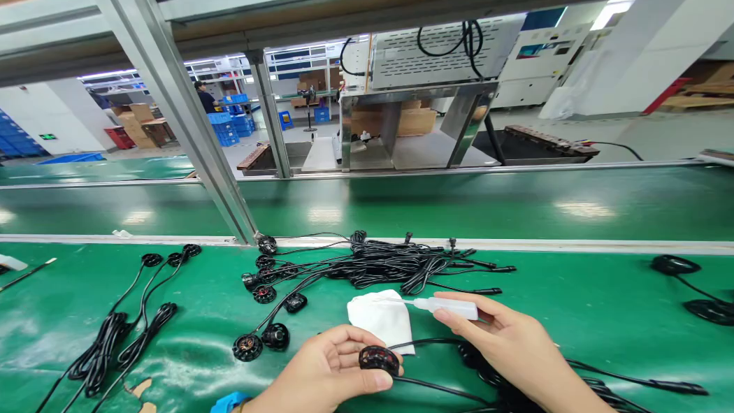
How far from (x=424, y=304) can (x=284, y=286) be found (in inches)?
9.00

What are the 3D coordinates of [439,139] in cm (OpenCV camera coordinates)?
(32.6, -43.0, 128.5)

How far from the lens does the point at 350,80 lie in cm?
95.0

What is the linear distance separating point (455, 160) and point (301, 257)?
70.5cm

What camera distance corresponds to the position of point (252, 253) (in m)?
0.43

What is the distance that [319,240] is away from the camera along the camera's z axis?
47.5 cm

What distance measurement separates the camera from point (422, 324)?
0.33 meters

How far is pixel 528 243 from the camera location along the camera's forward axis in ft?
1.80

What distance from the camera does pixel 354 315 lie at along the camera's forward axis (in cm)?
31.7

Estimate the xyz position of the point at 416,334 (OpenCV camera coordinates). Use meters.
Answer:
(0.065, 0.233, 0.311)

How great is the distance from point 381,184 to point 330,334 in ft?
2.44

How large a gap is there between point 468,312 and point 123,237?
0.77m

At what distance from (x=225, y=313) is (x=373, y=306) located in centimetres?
24.3

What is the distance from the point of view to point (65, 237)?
1.341 ft

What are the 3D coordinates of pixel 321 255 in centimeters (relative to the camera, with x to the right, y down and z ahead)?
(-9.6, 13.5, 44.2)

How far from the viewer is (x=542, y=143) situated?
47.58 inches

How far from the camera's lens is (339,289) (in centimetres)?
38.6
